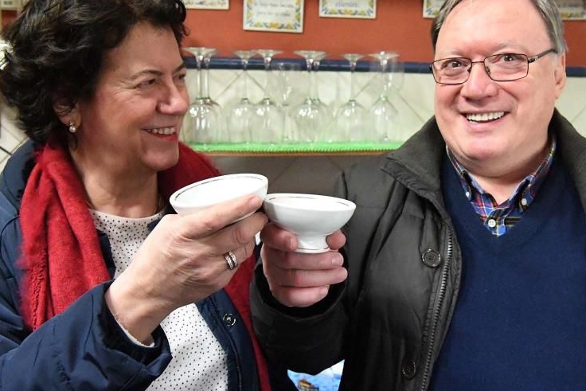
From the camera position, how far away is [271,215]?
2.69 feet

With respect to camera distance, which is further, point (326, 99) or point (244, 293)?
point (326, 99)

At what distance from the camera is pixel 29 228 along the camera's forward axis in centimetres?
103

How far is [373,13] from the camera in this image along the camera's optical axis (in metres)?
2.07

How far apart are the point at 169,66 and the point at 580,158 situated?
2.73 feet

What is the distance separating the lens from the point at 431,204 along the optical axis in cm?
110

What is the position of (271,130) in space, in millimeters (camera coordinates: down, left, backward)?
(-216, 68, -1898)

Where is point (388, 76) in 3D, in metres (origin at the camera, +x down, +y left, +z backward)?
(-0.41, -0.33, -1.98)

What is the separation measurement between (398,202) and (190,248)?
52 centimetres

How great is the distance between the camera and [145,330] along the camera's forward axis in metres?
0.81

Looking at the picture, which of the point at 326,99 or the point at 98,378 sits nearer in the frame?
the point at 98,378

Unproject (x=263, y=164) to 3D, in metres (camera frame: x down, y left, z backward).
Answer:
(-0.11, 0.10, -2.02)

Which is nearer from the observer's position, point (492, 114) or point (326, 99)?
point (492, 114)

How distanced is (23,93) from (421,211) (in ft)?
2.60

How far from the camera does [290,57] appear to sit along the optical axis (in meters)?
2.04

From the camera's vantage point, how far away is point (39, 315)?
980 mm

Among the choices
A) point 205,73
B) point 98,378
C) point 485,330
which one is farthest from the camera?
point 205,73

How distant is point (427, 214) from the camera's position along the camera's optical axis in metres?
1.10

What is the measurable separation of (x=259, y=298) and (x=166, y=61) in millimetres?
487

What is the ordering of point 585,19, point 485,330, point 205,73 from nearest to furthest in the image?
1. point 485,330
2. point 205,73
3. point 585,19

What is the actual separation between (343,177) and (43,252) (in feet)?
1.94

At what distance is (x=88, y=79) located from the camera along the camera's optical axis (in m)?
1.08

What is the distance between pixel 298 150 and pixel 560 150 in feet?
2.73
